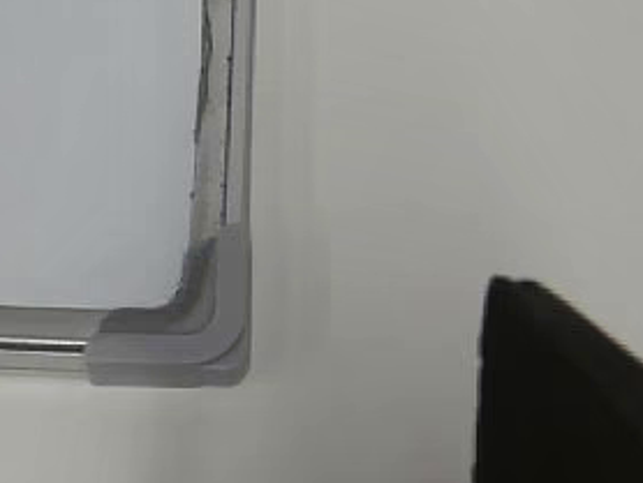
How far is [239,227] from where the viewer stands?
368 millimetres

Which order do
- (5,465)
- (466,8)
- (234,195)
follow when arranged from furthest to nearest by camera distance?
(466,8) > (234,195) > (5,465)

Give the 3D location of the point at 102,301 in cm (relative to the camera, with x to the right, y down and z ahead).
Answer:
(-6.8, 1.9, 35.3)

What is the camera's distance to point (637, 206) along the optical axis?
38.8 centimetres

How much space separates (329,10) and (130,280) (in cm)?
13.6

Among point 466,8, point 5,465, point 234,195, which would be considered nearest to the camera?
point 5,465

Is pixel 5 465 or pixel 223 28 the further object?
pixel 223 28

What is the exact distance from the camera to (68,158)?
0.379 meters

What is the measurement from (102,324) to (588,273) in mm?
154

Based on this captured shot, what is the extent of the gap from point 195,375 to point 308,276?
5.1cm

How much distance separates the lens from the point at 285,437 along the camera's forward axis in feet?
1.130

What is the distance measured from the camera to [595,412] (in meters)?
0.096

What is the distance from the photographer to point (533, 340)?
107 millimetres

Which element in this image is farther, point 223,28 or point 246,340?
point 223,28

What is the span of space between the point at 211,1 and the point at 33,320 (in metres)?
0.141

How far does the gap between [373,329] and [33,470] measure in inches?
4.39

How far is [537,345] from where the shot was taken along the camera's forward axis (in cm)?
10.6

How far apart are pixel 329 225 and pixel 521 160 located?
7.0cm

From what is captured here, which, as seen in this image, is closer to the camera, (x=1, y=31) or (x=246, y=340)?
(x=246, y=340)

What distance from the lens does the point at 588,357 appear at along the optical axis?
104 millimetres

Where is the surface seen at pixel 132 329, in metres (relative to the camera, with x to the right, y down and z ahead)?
(-0.057, 0.027, 0.345)

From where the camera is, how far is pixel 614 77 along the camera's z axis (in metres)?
0.414

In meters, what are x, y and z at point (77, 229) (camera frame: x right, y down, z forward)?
(-0.079, -0.003, 0.365)
